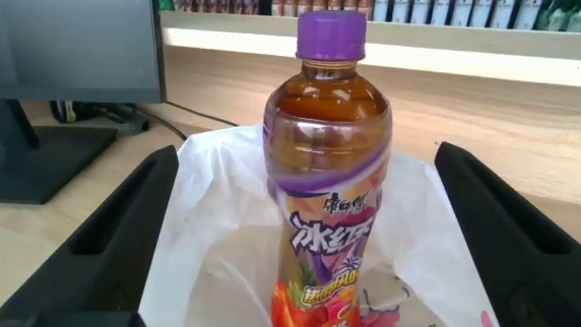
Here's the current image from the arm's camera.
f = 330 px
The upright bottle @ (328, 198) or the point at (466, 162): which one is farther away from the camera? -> The upright bottle @ (328, 198).
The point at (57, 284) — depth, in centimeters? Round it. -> 7 centimeters.
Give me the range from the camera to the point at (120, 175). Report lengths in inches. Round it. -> 17 inches.
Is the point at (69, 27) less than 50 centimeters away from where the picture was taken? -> Yes.
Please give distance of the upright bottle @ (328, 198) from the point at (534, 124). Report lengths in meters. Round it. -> 0.33 meters.
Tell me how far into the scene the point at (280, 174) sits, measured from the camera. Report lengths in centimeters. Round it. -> 16 centimeters.
